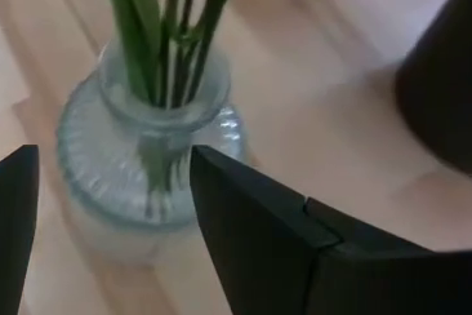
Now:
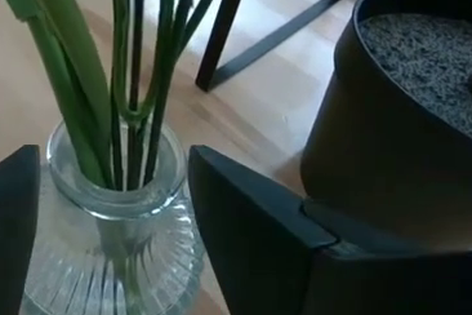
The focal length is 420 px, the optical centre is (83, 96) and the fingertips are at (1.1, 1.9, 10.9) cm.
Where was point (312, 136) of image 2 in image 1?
[419, 43]
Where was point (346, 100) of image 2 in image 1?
[470, 9]
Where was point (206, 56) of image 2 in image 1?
out of view
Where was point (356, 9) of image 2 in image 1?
out of view
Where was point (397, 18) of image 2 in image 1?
out of view
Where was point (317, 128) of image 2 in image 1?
[427, 37]
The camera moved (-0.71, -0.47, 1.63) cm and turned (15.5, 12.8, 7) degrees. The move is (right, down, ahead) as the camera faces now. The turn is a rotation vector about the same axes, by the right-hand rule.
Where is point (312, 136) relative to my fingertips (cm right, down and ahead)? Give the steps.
In image 1: (419, 43)
Lens distortion: small
Corrected for the turn = (419, 43) rotated by (-15.5, -12.8, -7) degrees = (284, 127)
Disparity in x = 284 - 312 = -28 px
Pixels from centre = 284 - 83 = 201 px
Depth = (focal length × move right - pixels from centre × move ahead) / disparity = (420 × (-0.71) - 201 × 1.63) / (-28) = (-298.2 - 327.63) / (-28) = -625.83 / (-28) = 22.4 cm
Right of the camera ≈ 12.4 cm
Down from the camera ≈ 2.2 cm
Offset = (right, down, depth) - fingertips = (12.4, 2.2, 22.4) - (1.1, 1.9, 10.9) = (11.3, 0.3, 11.5) cm
Between the fingers? no
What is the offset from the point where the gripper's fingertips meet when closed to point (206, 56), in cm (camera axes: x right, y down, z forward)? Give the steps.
In image 1: out of view, so can't triangulate
Depth ≈ 26.3 cm
Right of the camera = (x - centre x) × depth / focal length = (206 - 83) × 26.3 / 420 = 7.7 cm
Down from the camera = (y - centre y) × depth / focal length = (56 - 96) × 26.3 / 420 = -2.5 cm
Offset = (right, down, depth) - fingertips = (7.7, -2.5, 26.3) - (1.1, 1.9, 10.9) = (6.6, -4.4, 15.4) cm
Between the fingers? no
